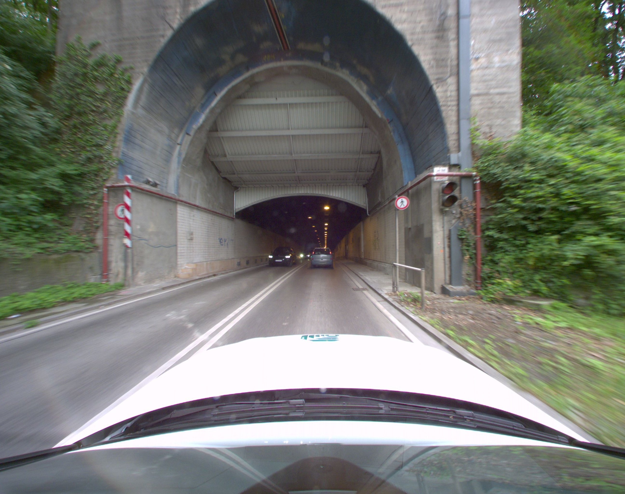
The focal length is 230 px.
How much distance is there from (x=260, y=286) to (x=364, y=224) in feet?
41.3

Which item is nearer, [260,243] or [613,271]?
[613,271]

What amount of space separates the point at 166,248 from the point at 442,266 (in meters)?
10.6

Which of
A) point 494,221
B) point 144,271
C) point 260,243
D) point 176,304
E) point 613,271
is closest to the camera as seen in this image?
point 613,271

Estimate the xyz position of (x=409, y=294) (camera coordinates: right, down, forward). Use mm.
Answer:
(2511, 1295, 6333)

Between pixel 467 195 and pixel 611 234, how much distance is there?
2925mm

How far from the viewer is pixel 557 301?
5005 millimetres

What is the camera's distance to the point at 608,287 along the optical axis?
464 cm

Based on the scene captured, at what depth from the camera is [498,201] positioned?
671cm

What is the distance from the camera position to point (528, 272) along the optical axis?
585cm

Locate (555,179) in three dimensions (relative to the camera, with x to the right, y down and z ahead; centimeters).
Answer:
(570, -156, 559)

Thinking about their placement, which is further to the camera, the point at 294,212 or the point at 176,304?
the point at 294,212

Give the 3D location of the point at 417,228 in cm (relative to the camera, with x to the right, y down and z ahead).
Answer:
(352, -58, 814)

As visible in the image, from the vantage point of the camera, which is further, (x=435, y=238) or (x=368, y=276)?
(x=368, y=276)

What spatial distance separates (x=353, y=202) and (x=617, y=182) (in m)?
12.5

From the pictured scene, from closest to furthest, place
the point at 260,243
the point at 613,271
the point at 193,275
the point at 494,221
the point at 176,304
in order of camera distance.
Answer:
1. the point at 613,271
2. the point at 176,304
3. the point at 494,221
4. the point at 193,275
5. the point at 260,243

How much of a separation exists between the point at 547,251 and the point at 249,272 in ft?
42.2

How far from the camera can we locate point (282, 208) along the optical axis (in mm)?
21329

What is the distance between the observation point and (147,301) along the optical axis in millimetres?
6590

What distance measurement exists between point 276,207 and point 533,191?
17102mm

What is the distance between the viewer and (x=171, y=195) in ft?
33.8

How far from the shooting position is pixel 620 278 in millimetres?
4507

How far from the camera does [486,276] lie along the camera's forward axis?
673cm
